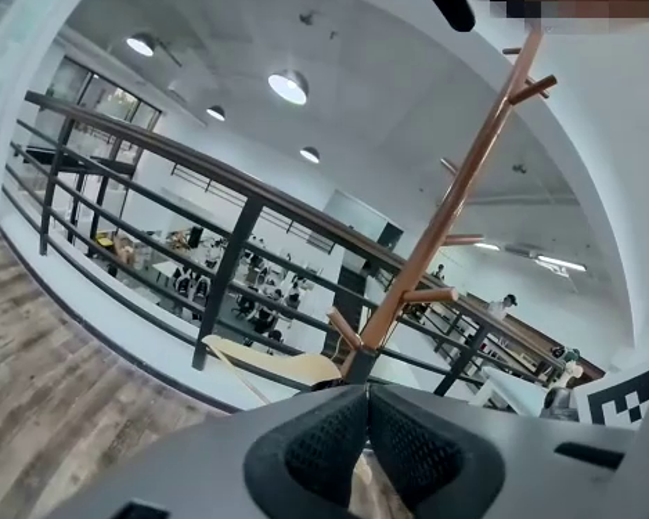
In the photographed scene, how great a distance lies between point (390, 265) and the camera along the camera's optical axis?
33.16 inches

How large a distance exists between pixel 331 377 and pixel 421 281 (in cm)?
70.5

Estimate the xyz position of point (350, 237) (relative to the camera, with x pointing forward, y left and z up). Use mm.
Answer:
(825, -102, 89)

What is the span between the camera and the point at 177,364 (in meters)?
0.874

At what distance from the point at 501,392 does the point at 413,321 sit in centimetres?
61.5

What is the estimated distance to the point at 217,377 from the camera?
90.2 centimetres

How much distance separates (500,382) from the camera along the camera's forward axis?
0.708 meters

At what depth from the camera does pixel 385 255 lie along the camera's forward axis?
83.7cm

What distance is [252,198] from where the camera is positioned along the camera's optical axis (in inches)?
31.74

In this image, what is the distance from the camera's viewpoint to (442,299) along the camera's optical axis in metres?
0.234

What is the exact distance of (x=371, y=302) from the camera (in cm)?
88.6

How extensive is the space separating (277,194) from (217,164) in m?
0.278

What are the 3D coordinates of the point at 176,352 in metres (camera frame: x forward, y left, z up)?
(0.924, 0.773, -0.444)

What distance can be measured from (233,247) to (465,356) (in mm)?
1328

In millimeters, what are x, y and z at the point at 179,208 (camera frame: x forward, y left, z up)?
(824, 617, 223)

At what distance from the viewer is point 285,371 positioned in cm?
32.1
